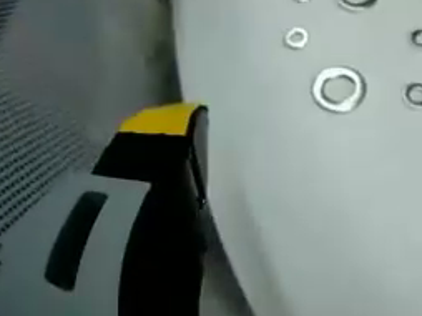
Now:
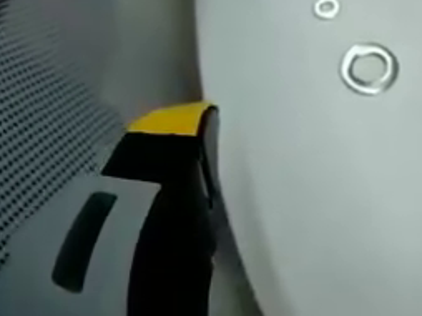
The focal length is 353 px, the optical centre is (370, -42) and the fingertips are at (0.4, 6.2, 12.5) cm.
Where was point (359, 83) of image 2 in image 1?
[331, 103]
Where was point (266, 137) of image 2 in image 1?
[246, 157]
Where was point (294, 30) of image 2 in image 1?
[268, 60]
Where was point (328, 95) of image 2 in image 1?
[303, 116]
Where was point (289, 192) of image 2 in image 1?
[271, 206]
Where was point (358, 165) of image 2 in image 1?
[333, 178]
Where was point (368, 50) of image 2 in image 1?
[337, 73]
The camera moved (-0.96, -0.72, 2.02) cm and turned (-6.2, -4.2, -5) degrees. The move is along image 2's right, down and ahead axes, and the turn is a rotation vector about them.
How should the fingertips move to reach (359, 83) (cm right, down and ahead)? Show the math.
In image 1: (331, 103)
Lens distortion: too large to triangulate
Depth by eye ≈ 20.6 cm
Right of the camera ≈ -0.7 cm
Down from the camera ≈ 7.6 cm
Offset = (right, down, depth) − fingertips = (-0.7, 7.6, 20.6) − (0.4, 6.2, 12.5) = (-1.1, 1.4, 8.1) cm
Between the fingers? no
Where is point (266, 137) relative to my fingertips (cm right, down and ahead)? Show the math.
In image 1: (246, 157)
Lens distortion: too large to triangulate
Depth by eye ≈ 17.9 cm
Right of the camera ≈ -6.0 cm
Down from the camera ≈ 10.3 cm
Offset = (right, down, depth) − fingertips = (-6.0, 10.3, 17.9) − (0.4, 6.2, 12.5) = (-6.4, 4.1, 5.4) cm
Between the fingers? no
